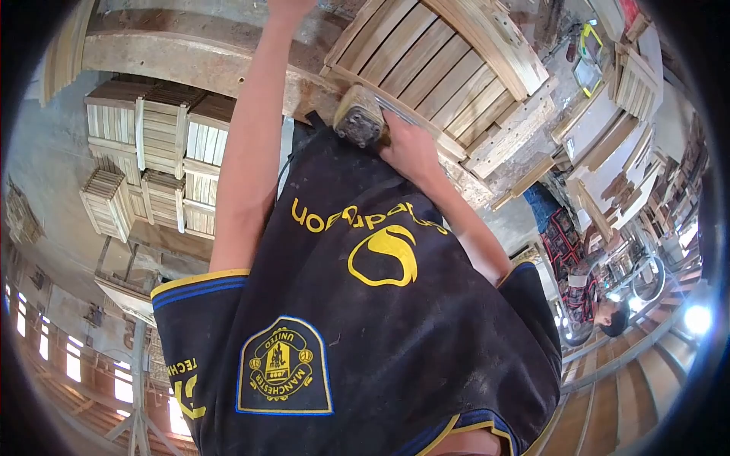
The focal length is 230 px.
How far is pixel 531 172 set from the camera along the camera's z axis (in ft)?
2.201

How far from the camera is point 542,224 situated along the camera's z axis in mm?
1056

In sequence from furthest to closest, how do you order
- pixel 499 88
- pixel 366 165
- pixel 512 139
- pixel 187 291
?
pixel 512 139 → pixel 499 88 → pixel 366 165 → pixel 187 291

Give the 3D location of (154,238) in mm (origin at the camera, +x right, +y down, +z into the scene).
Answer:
(-2037, 91, 1634)

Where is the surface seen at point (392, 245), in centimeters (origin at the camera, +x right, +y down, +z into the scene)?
(2.9, 1.5, 20.6)

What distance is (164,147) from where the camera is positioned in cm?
74.4

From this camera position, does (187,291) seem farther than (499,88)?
No

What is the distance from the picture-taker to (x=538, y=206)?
1.075m

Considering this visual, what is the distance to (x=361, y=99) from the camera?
297 mm

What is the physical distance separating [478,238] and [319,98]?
0.391 metres

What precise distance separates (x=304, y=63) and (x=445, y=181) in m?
0.352

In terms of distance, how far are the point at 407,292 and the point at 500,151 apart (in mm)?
606

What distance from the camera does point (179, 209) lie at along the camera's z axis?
107.7 centimetres

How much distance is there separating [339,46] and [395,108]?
16.7cm

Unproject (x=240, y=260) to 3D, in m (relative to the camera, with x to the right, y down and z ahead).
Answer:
(-0.108, 0.028, 0.190)

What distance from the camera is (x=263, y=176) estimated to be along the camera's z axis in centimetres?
22.8

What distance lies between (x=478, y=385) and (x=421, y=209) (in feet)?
0.916

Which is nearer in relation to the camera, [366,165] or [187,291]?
[187,291]

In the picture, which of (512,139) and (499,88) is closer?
(499,88)

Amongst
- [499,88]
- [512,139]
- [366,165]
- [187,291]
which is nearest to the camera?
[187,291]

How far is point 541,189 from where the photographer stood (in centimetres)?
107.0

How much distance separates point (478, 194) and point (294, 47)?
67.1 cm

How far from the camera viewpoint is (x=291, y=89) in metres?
0.373
